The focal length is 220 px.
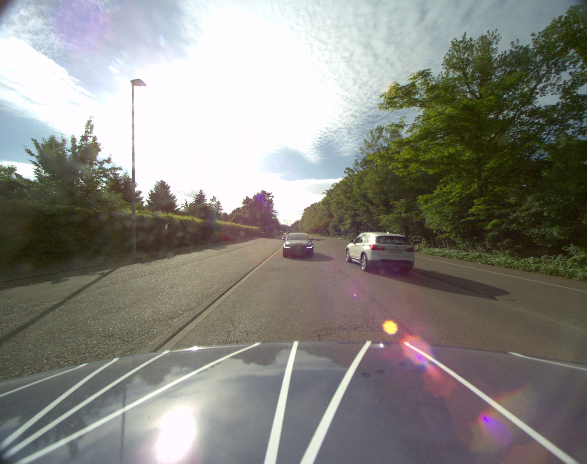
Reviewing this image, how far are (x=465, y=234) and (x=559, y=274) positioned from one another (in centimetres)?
716

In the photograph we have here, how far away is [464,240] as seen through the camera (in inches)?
580

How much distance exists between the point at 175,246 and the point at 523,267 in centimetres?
1894

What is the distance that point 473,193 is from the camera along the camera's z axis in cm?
1176

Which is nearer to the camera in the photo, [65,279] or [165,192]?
[65,279]

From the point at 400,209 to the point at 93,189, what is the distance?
24171mm

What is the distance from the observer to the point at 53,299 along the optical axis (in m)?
4.81

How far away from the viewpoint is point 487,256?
11.9 m

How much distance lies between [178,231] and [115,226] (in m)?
5.46

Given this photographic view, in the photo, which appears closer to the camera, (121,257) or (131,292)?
(131,292)

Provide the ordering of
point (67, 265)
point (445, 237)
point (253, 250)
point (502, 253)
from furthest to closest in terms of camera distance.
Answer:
point (253, 250)
point (445, 237)
point (502, 253)
point (67, 265)

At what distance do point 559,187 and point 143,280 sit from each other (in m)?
15.6

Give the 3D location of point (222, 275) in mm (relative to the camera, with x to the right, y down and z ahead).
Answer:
(-2591, 1587, 7883)

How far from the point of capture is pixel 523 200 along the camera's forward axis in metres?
9.57

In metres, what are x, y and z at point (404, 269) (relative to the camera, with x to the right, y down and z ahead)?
(3.38, 1.13, 6.46)

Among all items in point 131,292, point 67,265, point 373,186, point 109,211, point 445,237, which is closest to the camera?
point 131,292

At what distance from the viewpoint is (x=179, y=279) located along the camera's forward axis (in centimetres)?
704

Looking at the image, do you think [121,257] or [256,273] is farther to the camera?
[121,257]

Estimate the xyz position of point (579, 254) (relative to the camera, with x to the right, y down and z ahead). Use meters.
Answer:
(10.59, 0.85, 7.82)

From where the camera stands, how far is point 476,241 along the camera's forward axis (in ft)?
44.6

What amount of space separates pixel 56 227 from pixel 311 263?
10383mm

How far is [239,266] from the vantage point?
9965 mm

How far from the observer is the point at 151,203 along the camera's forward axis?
49249 mm
